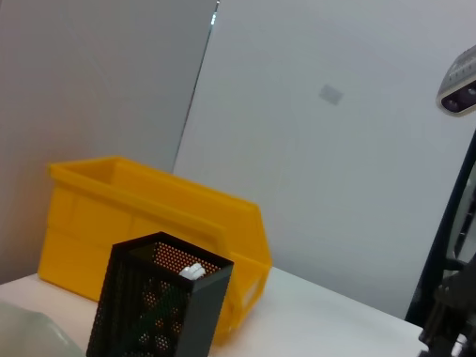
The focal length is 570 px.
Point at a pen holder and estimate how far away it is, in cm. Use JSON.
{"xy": [156, 333], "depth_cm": 40.6}
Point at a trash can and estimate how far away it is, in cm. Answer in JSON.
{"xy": [80, 231], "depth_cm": 54.9}
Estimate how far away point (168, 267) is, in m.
0.48
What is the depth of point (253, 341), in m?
0.58
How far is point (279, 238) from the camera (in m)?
0.87
